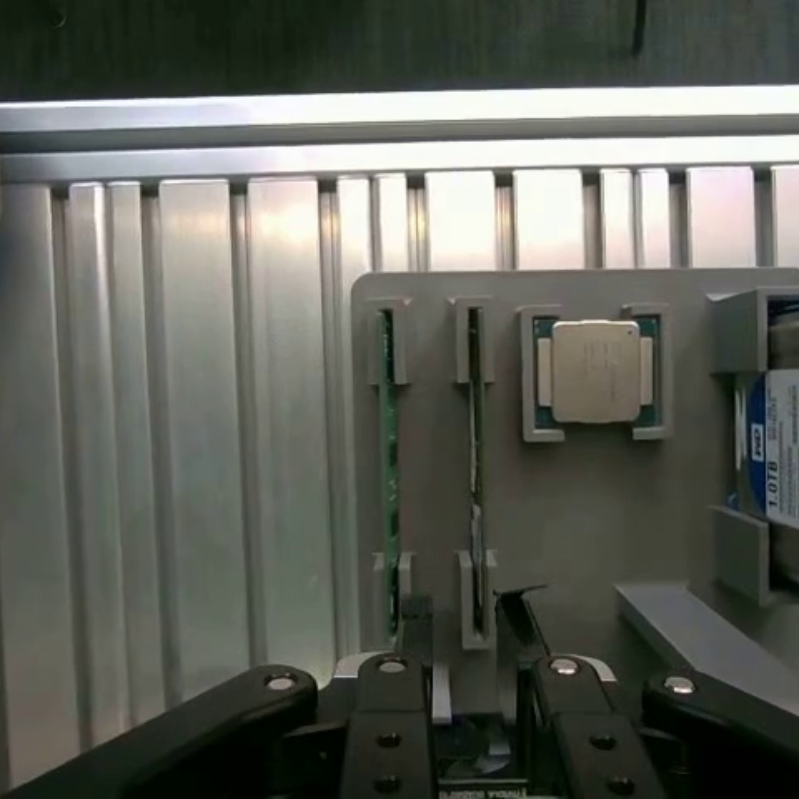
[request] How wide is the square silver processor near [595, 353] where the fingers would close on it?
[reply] 3.7 cm
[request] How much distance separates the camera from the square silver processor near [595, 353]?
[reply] 27.7 cm
